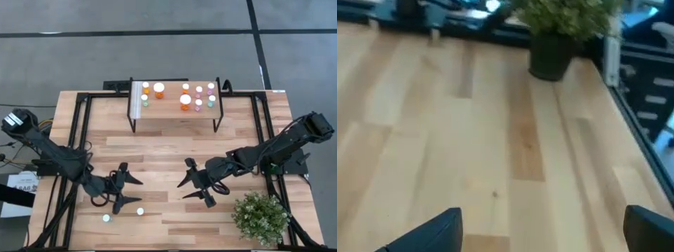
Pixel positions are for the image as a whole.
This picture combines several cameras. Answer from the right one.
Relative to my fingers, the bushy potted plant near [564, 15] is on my right.
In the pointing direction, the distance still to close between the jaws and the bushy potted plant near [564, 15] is 33.7 centimeters.
